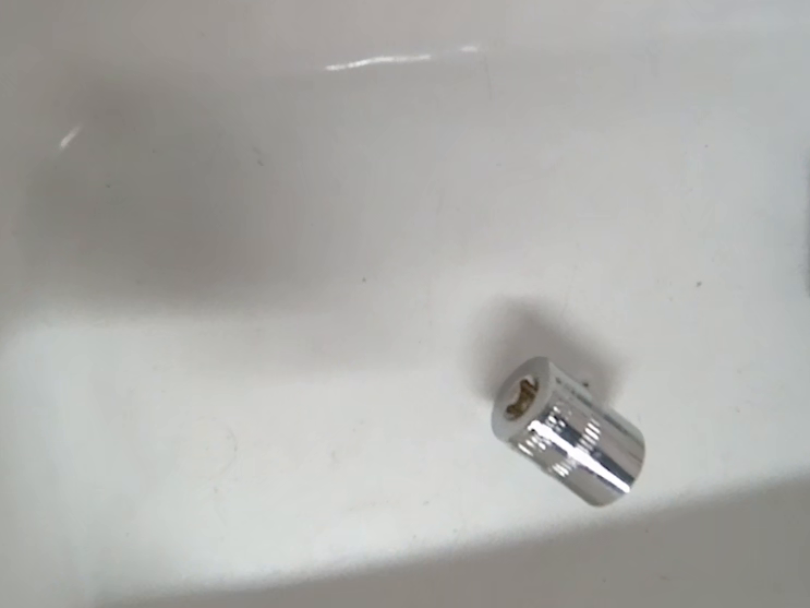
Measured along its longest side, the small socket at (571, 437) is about three centimetres.
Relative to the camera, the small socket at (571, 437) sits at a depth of fourteen centimetres.
